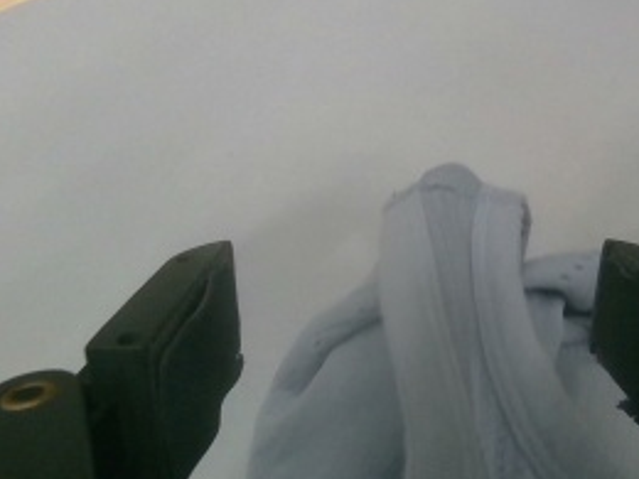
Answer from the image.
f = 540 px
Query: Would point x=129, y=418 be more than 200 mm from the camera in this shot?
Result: no
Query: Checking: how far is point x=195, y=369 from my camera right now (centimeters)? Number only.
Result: 7.9
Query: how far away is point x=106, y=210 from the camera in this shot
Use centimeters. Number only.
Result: 21.5
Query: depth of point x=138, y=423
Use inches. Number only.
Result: 2.7
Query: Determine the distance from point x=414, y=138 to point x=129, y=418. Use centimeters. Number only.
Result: 20.3
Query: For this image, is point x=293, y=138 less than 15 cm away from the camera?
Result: no
